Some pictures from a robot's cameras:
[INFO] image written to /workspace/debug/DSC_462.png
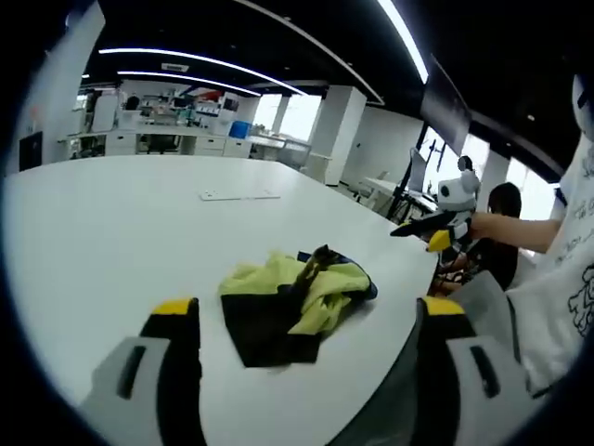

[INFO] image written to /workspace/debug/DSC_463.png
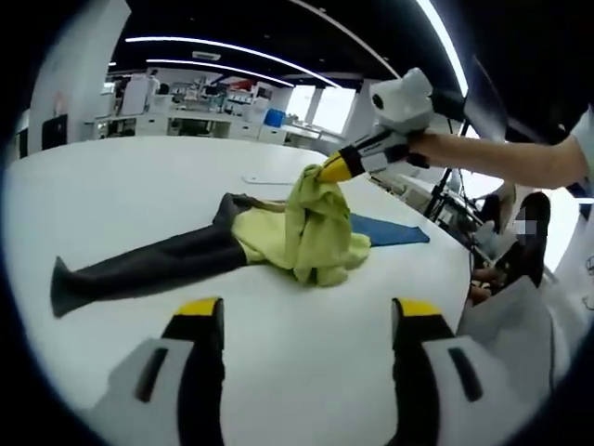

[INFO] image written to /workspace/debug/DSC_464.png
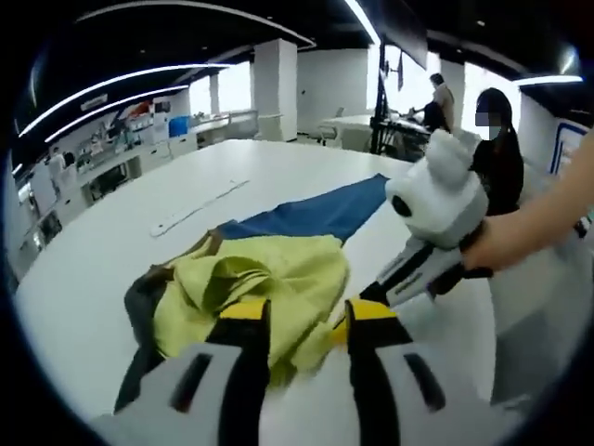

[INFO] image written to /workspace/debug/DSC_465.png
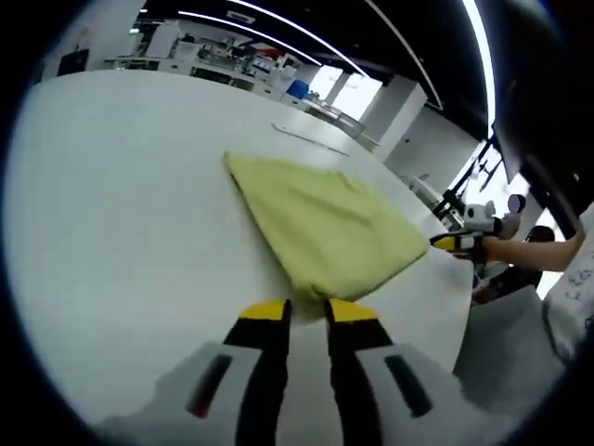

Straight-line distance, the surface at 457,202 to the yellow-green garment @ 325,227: 0.94 metres.
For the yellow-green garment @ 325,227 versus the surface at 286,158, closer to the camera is the yellow-green garment @ 325,227.
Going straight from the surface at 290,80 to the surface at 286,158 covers 2.46 metres.
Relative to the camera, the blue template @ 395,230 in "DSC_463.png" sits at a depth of 0.53 metres.
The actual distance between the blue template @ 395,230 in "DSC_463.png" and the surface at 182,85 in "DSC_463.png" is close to 6.87 metres.
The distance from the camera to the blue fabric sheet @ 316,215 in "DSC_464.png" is 0.36 metres.
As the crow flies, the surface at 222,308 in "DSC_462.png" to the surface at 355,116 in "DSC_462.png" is 5.04 metres.
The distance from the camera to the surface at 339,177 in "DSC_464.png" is 0.52 metres.
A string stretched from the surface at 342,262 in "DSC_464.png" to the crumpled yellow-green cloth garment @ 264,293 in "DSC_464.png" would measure 0.11 metres.
